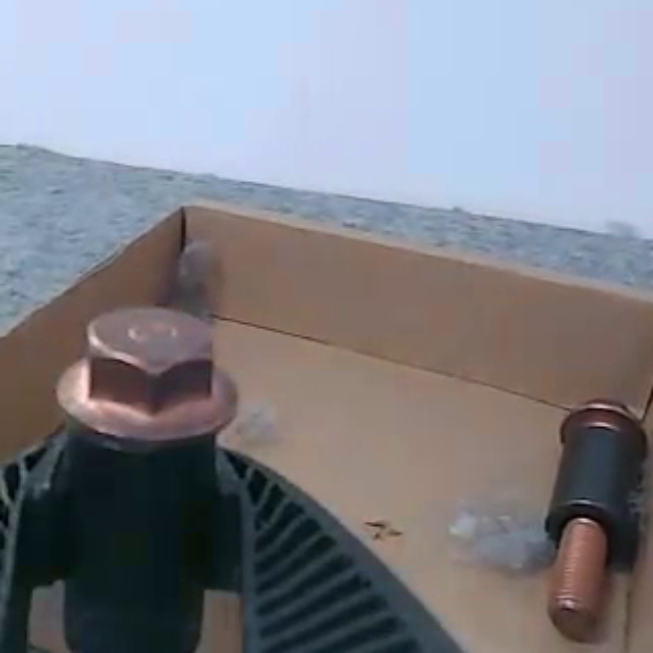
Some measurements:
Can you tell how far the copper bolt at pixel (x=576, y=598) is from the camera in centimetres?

19.4 cm

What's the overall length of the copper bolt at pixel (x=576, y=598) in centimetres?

2.7 cm

